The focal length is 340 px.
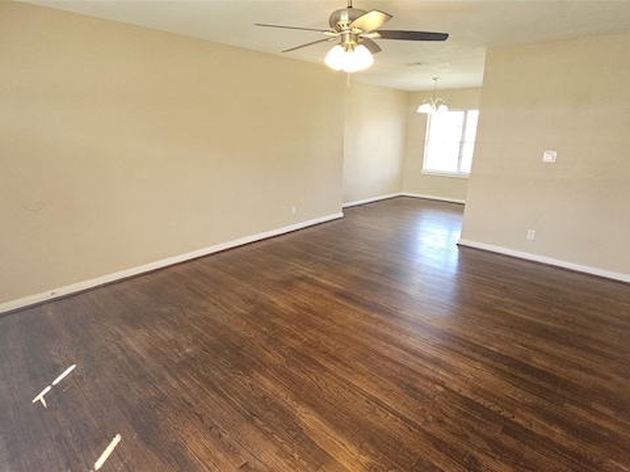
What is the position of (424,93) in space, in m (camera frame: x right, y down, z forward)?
(2.51, -3.23, 7.51)

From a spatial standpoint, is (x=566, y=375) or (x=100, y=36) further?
(x=100, y=36)

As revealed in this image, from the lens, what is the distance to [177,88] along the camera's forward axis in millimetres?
3602

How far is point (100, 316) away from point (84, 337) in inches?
12.3

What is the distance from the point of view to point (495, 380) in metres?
2.04

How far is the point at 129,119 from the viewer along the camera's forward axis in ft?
11.0

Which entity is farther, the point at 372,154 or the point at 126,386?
the point at 372,154

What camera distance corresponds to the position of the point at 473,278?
3548mm

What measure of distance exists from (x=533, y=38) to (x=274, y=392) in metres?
4.07

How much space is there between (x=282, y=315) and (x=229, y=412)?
1.04 metres

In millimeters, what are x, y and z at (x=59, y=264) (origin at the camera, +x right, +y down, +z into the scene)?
(-2270, 252, 3182)

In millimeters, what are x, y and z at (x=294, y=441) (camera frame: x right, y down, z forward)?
(-94, 1022, 1691)

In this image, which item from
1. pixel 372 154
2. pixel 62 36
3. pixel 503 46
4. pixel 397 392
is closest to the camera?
pixel 397 392

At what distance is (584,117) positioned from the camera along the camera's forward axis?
340 cm

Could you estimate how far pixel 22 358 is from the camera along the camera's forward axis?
2373 millimetres

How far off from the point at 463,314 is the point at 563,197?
6.87 feet

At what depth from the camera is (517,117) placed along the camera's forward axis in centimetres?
385

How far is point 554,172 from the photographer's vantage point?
370cm

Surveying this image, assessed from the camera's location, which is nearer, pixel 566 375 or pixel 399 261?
pixel 566 375

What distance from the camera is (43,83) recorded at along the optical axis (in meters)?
2.84

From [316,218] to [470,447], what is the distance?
4.37 metres

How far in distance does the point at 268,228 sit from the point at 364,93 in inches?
141

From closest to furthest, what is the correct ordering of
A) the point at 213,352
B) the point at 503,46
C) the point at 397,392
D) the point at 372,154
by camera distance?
the point at 397,392 → the point at 213,352 → the point at 503,46 → the point at 372,154
